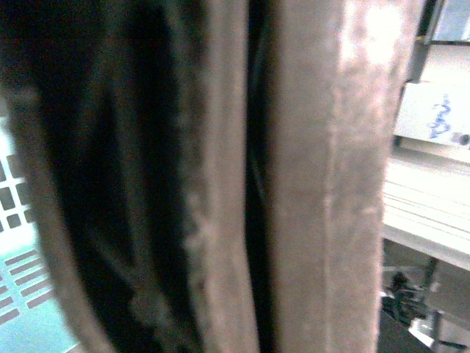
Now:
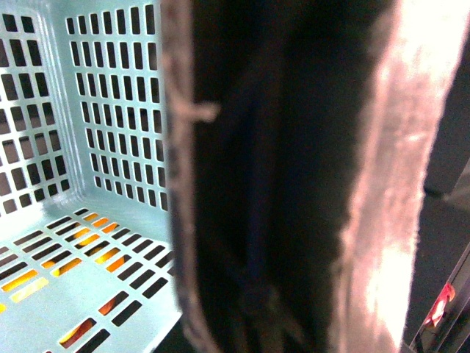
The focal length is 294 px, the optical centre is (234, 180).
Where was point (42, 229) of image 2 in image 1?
out of view
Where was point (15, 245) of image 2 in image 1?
out of view
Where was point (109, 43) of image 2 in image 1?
out of view
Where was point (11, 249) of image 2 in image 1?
out of view
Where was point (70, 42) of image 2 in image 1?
out of view
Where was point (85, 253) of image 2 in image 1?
out of view
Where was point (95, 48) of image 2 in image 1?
out of view
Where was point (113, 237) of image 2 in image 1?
out of view
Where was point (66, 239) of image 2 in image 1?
out of view
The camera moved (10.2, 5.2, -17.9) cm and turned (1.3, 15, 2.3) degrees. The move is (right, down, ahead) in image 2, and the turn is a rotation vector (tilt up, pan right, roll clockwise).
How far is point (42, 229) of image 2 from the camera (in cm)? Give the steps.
Match in image 1: out of view, so can't triangulate
Depth ~ 30.0 cm
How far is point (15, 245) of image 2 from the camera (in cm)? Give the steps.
Match in image 1: out of view, so can't triangulate
Depth ~ 28.0 cm
